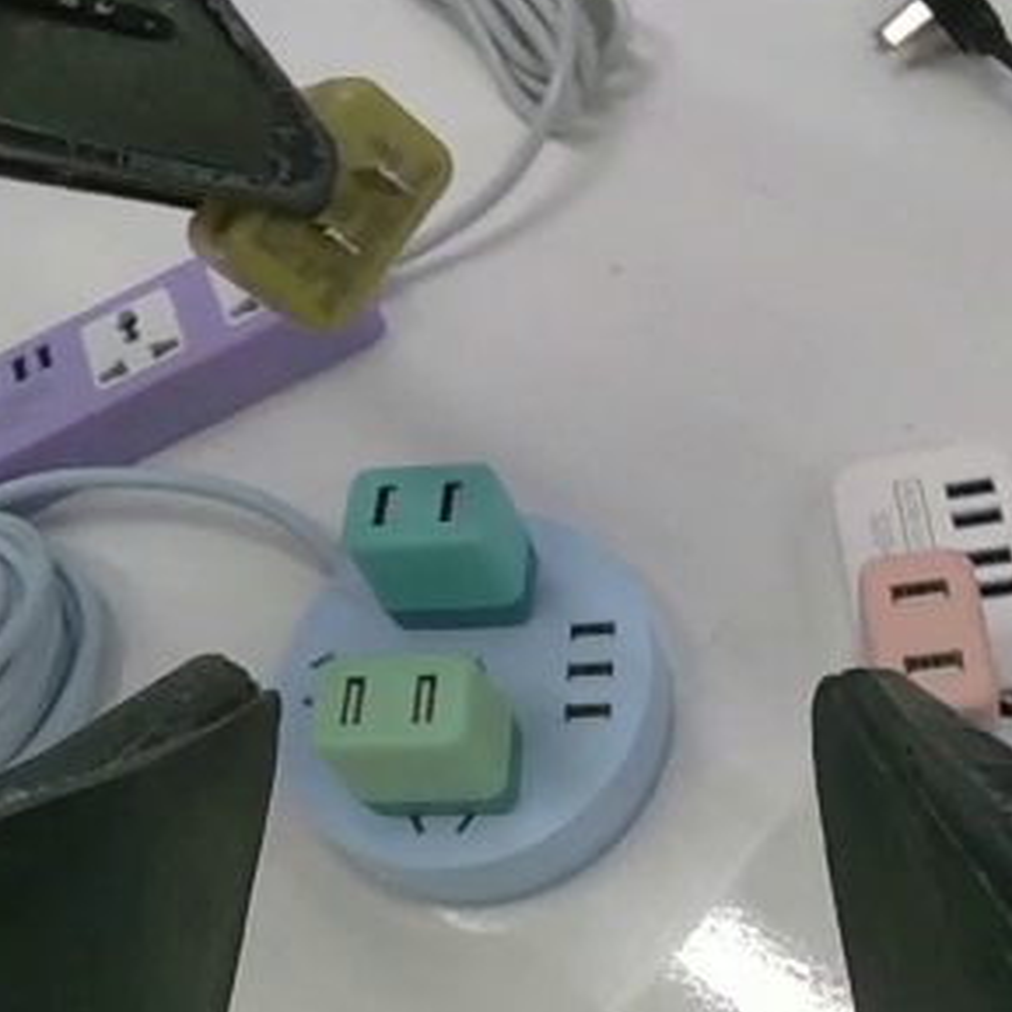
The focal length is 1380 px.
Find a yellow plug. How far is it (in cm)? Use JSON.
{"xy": [369, 159], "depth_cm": 23.5}
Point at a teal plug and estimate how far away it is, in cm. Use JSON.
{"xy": [432, 541], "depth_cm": 34.3}
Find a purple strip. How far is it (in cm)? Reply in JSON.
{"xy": [117, 369], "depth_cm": 46.7}
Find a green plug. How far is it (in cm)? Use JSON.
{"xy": [404, 730], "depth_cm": 31.6}
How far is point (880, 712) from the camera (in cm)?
12.5
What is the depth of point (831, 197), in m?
0.473
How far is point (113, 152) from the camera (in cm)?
21.4
